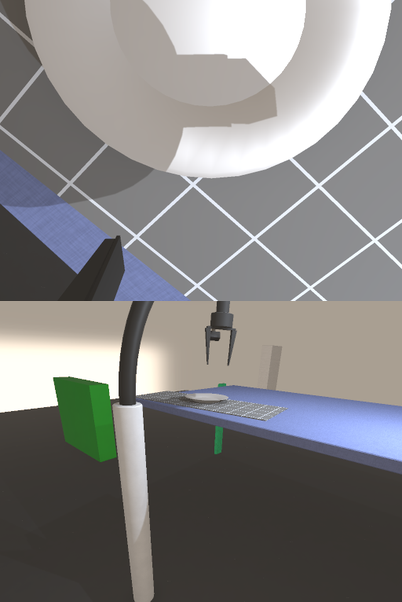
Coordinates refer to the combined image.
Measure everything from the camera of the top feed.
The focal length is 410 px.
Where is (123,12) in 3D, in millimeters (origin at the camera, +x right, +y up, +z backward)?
(-39, 70, -212)

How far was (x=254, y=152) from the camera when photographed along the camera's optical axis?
0.728 ft

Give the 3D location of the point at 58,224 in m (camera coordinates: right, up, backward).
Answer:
(-0.091, -0.047, -0.270)

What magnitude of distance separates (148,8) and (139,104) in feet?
0.16

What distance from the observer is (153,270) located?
27.4 centimetres

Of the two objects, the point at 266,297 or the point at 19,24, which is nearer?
the point at 19,24

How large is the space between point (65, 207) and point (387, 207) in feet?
0.65

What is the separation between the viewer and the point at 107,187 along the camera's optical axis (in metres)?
0.25

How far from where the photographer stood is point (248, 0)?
203mm

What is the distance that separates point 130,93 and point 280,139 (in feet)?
0.28

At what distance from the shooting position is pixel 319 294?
10.59 inches

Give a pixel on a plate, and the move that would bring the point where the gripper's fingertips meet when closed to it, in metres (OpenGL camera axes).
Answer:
(209, 74), offset (-0.014, 0.065, -0.119)

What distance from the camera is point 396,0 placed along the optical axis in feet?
0.66

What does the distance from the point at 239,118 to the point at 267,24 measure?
5.1cm

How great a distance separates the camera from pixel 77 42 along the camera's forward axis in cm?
21.2

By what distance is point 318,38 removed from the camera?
20.3 centimetres
